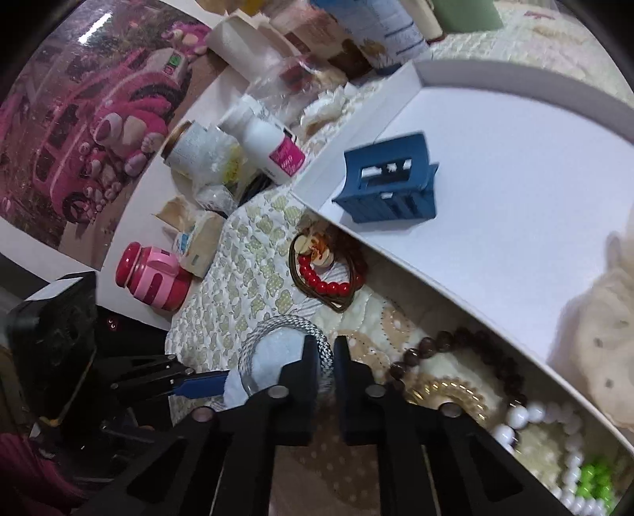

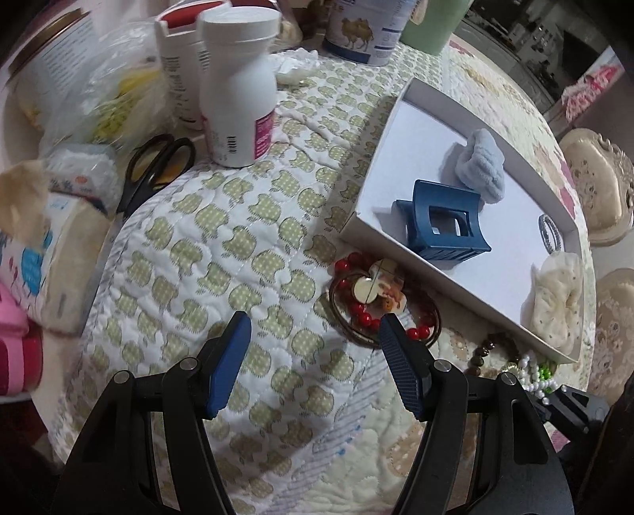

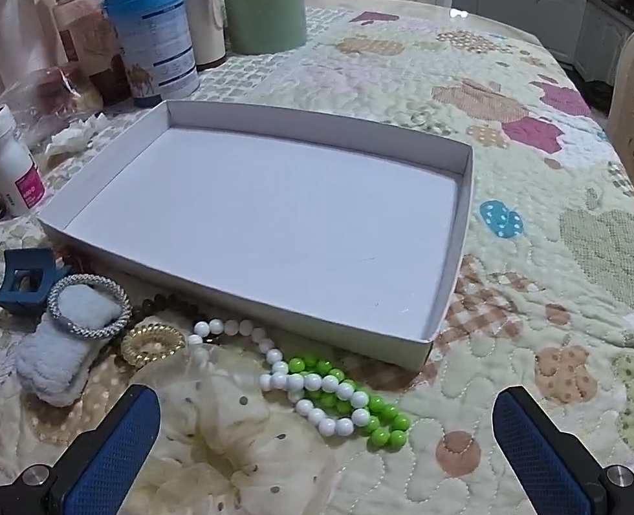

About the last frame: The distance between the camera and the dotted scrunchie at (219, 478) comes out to 16.5 centimeters.
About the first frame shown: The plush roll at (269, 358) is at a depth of 13.8 centimeters.
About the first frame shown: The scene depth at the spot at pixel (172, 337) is 32.5 centimeters.
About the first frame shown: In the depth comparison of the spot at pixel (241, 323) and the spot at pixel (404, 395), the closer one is the spot at pixel (404, 395).
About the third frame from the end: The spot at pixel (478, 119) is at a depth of 13.3 centimeters.
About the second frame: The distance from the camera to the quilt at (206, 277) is 13.3 centimeters.
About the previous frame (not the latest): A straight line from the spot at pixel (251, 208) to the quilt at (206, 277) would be 4.9 centimeters long.
